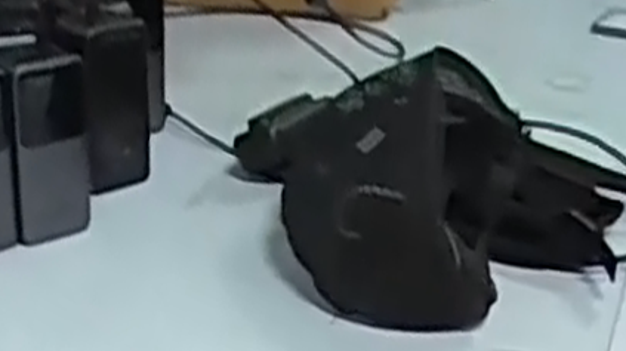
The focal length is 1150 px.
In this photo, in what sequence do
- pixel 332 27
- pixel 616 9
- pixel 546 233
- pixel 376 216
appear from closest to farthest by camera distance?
pixel 376 216, pixel 546 233, pixel 332 27, pixel 616 9

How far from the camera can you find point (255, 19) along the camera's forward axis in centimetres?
106.7

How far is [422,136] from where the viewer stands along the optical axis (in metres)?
0.861

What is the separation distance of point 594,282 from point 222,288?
0.858 ft

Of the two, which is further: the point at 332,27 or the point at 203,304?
the point at 332,27

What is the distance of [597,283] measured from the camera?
31.67 inches

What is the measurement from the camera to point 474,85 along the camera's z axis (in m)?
0.878

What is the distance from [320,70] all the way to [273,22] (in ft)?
0.232

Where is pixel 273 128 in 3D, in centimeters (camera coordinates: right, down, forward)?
(-3.0, -3.6, 87.6)

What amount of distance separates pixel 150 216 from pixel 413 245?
8.16 inches

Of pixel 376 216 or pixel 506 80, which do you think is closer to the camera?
pixel 376 216

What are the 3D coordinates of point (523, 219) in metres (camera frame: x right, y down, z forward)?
(0.151, 0.032, 0.841)

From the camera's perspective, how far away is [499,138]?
2.937 feet

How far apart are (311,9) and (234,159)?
225 millimetres

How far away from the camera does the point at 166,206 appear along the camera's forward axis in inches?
33.40

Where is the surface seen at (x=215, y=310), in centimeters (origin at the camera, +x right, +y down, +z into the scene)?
(-6.0, 8.2, 69.8)

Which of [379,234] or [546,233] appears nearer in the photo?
[379,234]

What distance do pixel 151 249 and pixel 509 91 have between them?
122.9cm

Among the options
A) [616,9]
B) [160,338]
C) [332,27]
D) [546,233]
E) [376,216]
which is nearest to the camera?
[160,338]

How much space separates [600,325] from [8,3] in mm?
488

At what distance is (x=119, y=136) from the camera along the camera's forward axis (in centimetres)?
85.1

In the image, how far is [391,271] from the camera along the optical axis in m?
0.744

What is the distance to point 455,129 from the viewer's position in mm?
867
